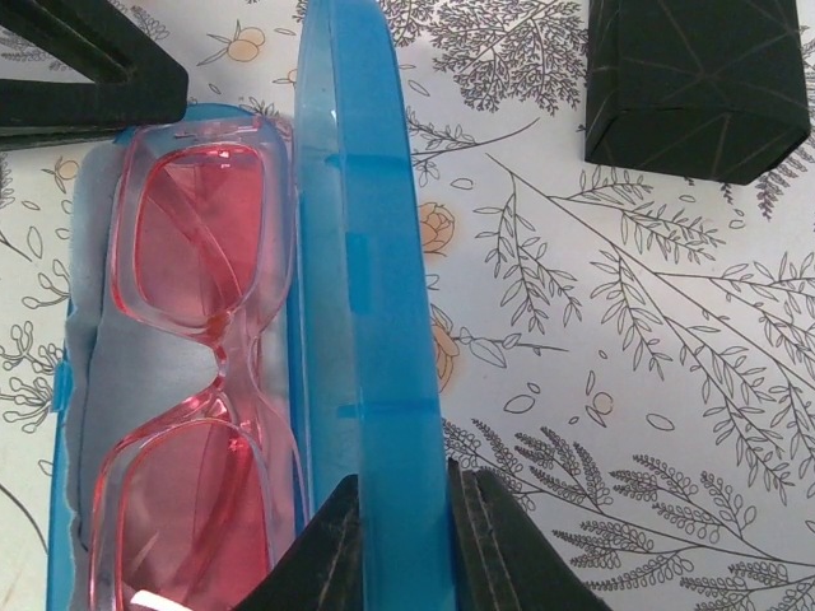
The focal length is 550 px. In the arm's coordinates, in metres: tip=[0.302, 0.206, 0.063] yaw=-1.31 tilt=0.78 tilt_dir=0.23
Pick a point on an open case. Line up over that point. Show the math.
Open case: at (361, 255)
Going straight down, the gripper lands at: (423, 504)
Error right in the picture ≈ -0.010 m
Error up in the picture ≈ 0.037 m
Picture right, in the arm's axes = (cos(yaw), sin(yaw)) = (cos(-1.31), sin(-1.31)) = (0.258, -0.966)
Picture up, in the arm's axes = (-sin(yaw), cos(yaw)) = (0.966, 0.258)
Move = error right × picture right + error up × picture up = -0.010 × (0.258, -0.966) + 0.037 × (0.966, 0.258) = (0.033, 0.019) m
New position = tip + move = (0.302, 0.206) + (0.033, 0.019) = (0.335, 0.225) m
Length of the move = √(0.033² + 0.019²) = 0.038 m
Already lined up (within 0.02 m)? 0.038 ≥ 0.02, so no
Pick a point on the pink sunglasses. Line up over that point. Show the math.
Pink sunglasses: at (237, 367)
Going straight down, the gripper lands at: (423, 504)
Error right in the picture ≈ -0.039 m
Error up in the picture ≈ 0.027 m
Picture right, in the arm's axes = (cos(yaw), sin(yaw)) = (cos(-1.31), sin(-1.31)) = (0.258, -0.966)
Picture up, in the arm's axes = (-sin(yaw), cos(yaw)) = (0.966, 0.258)
Move = error right × picture right + error up × picture up = -0.039 × (0.258, -0.966) + 0.027 × (0.966, 0.258) = (0.016, 0.045) m
New position = tip + move = (0.302, 0.206) + (0.016, 0.045) = (0.318, 0.251) m
Length of the move = √(0.016² + 0.045²) = 0.048 m
Already lined up (within 0.02 m)? 0.048 ≥ 0.02, so no
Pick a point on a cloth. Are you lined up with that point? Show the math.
Cloth: at (113, 374)
Going straight down, the gripper lands at: (423, 504)
Error right in the picture ≈ -0.066 m
Error up in the picture ≈ 0.026 m
Picture right, in the arm's axes = (cos(yaw), sin(yaw)) = (cos(-1.31), sin(-1.31)) = (0.258, -0.966)
Picture up, in the arm's axes = (-sin(yaw), cos(yaw)) = (0.966, 0.258)
Move = error right × picture right + error up × picture up = -0.066 × (0.258, -0.966) + 0.026 × (0.966, 0.258) = (0.008, 0.070) m
New position = tip + move = (0.302, 0.206) + (0.008, 0.070) = (0.310, 0.276) m
Length of the move = √(0.008² + 0.070²) = 0.070 m
Lined up (within 0.02 m)? 0.070 ≥ 0.02, so no
